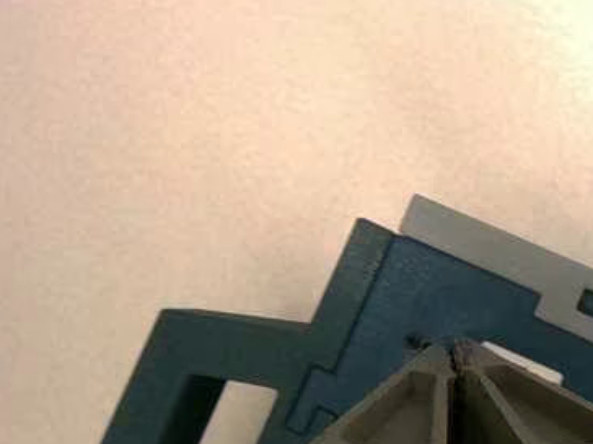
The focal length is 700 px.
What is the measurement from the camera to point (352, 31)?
270 millimetres

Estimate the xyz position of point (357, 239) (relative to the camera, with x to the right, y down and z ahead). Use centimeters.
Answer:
(1.6, 0.4, 17.0)

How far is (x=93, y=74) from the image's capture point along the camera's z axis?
0.985 ft

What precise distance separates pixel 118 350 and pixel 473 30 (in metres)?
0.18

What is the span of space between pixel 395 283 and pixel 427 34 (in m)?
0.13

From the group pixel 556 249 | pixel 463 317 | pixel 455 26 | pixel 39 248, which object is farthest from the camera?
pixel 39 248

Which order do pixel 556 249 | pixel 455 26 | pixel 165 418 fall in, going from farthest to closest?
pixel 455 26
pixel 556 249
pixel 165 418

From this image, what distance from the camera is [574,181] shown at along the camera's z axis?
238mm

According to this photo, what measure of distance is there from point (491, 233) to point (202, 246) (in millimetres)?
142

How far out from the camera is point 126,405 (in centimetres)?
18.3

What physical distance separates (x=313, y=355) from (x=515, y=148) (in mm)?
124

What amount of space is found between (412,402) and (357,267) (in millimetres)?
69

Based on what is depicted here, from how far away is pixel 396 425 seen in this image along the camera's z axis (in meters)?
0.09

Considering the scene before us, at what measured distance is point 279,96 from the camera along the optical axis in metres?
0.28

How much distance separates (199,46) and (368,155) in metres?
0.08

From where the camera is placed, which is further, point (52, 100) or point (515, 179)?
point (52, 100)

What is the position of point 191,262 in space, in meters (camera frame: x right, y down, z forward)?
(-0.039, 0.016, 0.277)

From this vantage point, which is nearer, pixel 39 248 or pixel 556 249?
pixel 556 249

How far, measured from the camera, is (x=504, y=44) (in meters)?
0.25

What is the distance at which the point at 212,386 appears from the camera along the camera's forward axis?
191 mm

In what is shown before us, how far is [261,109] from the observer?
0.28 meters

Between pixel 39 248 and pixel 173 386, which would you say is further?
pixel 39 248

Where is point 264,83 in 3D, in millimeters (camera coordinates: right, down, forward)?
(-11, -54, 278)
